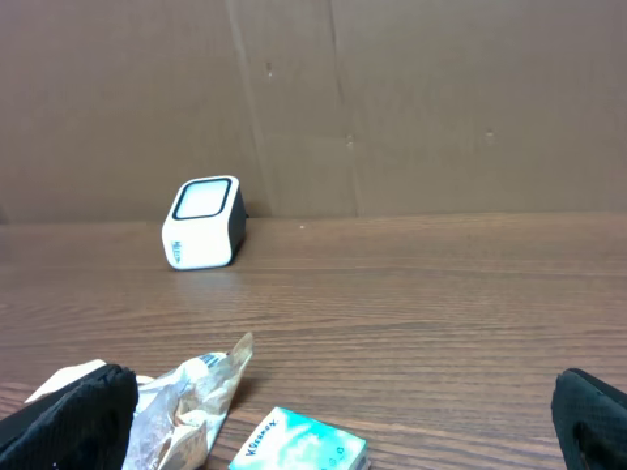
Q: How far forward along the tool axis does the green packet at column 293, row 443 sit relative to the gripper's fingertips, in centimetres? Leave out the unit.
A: 11.4
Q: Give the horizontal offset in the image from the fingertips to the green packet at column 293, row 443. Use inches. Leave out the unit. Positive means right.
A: -1.5
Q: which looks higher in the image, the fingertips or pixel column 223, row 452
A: the fingertips
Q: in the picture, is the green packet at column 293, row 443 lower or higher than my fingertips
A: lower
